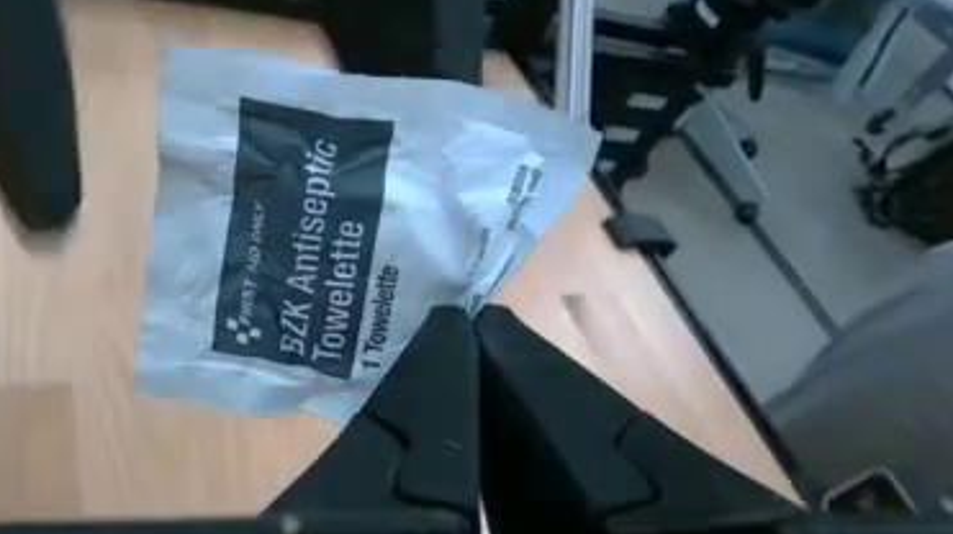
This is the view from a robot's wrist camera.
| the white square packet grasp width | 4.9 cm |
